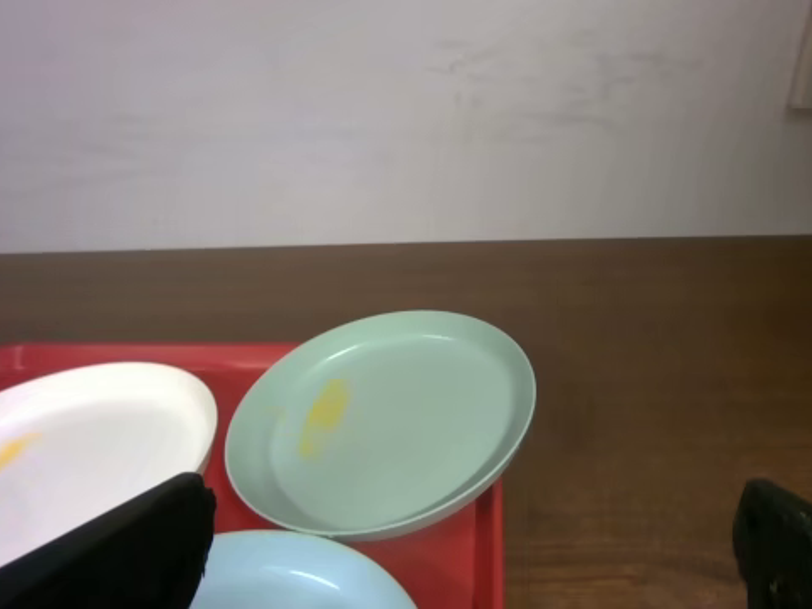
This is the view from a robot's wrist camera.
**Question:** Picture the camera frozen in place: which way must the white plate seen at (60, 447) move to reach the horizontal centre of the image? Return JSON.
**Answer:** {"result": "right"}

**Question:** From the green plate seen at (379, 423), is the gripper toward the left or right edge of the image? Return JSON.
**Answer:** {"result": "right"}

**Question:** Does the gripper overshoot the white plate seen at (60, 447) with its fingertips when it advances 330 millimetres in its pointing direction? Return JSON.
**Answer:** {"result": true}

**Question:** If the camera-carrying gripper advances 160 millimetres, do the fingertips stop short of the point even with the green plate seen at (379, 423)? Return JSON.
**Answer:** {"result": true}

